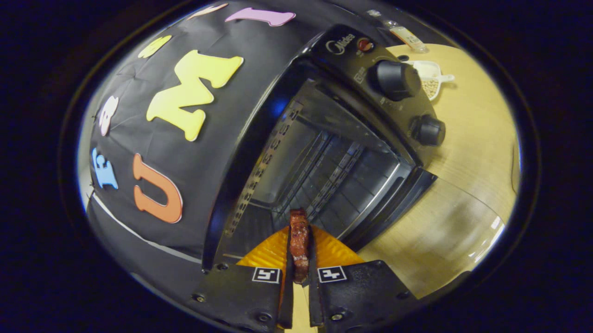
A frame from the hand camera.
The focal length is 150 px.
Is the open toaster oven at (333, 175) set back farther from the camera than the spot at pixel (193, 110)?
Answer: No
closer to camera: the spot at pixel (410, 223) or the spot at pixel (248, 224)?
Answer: The spot at pixel (410, 223)
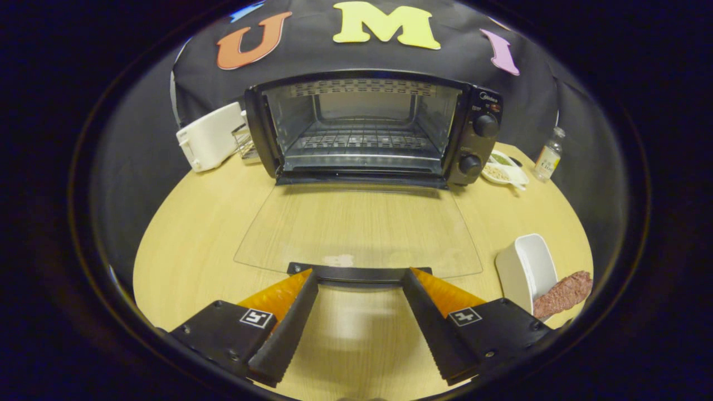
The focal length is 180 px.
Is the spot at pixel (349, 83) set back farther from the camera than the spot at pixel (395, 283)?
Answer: Yes
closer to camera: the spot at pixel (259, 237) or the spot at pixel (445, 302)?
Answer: The spot at pixel (445, 302)
